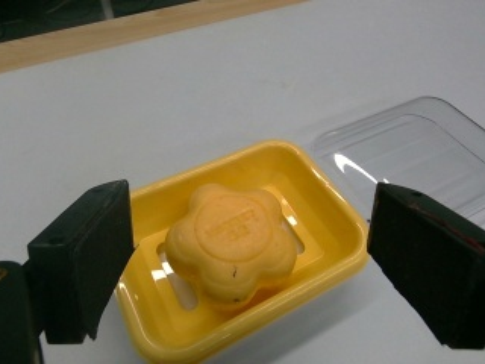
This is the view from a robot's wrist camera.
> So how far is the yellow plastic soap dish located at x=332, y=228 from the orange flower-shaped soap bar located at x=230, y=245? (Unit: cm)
Close to 6.8 centimeters.
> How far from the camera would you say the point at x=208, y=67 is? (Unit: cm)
Depth: 30.6 centimeters.
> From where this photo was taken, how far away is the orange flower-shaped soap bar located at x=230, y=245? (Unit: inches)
Roughly 6.1 inches from the viewpoint.
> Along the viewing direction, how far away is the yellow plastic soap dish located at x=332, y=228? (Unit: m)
Estimated at 0.191 meters.
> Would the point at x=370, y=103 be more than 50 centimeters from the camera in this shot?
no
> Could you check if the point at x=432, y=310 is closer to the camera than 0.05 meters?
no
